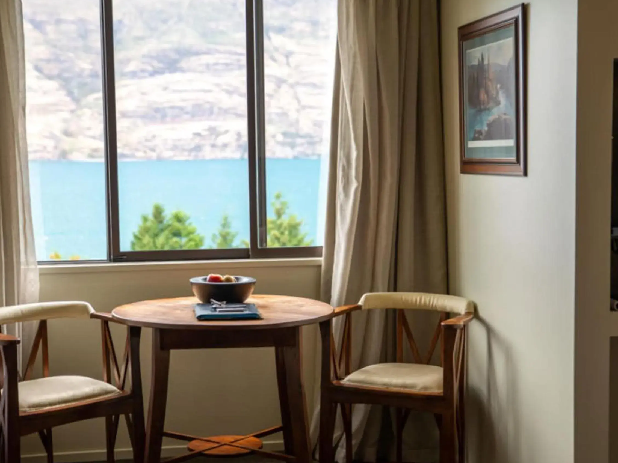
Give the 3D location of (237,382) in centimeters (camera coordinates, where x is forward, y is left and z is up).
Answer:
(435, 34, -73)

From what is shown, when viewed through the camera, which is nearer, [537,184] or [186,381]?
[537,184]

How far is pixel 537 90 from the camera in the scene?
3295 mm

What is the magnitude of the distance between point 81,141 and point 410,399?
193 centimetres

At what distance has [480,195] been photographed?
12.7 feet

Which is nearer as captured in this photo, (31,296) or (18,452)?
(18,452)

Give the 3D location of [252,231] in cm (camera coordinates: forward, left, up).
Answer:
(441, 28, 0)

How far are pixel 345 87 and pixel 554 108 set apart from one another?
1.26 m

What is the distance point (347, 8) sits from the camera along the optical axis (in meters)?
4.18

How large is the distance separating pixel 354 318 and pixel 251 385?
1.99ft

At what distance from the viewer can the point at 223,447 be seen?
12.7 ft

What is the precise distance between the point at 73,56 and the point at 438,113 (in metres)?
1.72

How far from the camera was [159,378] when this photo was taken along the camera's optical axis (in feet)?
11.5

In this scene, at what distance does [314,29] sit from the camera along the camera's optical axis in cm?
438

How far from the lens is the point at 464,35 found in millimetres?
3940

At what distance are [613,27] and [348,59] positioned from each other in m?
1.42

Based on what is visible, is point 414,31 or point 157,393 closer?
point 157,393

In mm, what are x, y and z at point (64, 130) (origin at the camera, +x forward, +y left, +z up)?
(4232, 1142, 473)

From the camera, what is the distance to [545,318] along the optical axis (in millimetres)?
3268

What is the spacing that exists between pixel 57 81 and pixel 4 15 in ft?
1.37

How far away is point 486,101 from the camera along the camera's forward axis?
12.2 feet
